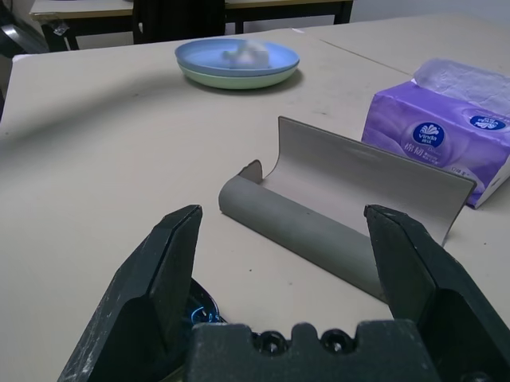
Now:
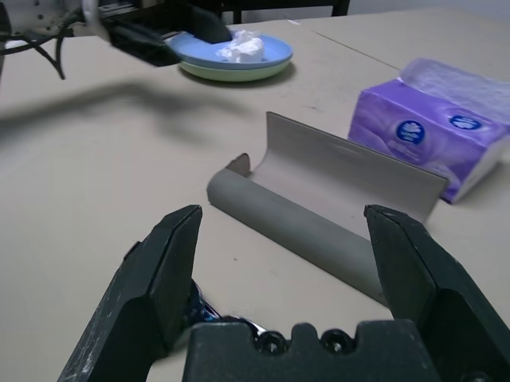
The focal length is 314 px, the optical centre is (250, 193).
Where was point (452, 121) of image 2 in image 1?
[472, 121]
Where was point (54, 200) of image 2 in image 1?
[59, 212]
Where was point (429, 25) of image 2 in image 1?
[434, 30]
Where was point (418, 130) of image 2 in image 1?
[437, 132]
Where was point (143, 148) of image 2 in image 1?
[150, 157]
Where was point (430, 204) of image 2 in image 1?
[457, 209]
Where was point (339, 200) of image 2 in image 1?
[356, 206]
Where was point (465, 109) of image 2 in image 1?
[484, 109]
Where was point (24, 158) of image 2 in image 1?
[28, 169]
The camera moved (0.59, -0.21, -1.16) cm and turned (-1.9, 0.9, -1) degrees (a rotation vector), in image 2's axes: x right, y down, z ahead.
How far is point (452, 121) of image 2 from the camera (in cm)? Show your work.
Match in image 1: (472, 121)
Lens distortion: small
With the camera's turn undone = (472, 121) rotated by (1.9, -0.9, 1) degrees = (468, 115)
Shift in x = 468 - 452 = 16 px
Pixels from centre = 468 - 250 = 218 px
Depth = (focal length · move right - pixels from centre · move ahead) / shift = (314 · 0.59 - 218 · (-1.16)) / 16 = (185.26 - (-252.88)) / 16 = 438.14 / 16 = 27.4 cm
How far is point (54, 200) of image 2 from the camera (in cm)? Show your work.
Match in image 1: (59, 212)
Lens distortion: small
With the camera's turn undone = (59, 212) rotated by (1.9, -0.9, 1) degrees = (52, 198)
Shift in x = 52 - 54 = -2 px, too small to triangulate
Depth ≈ 25.3 cm
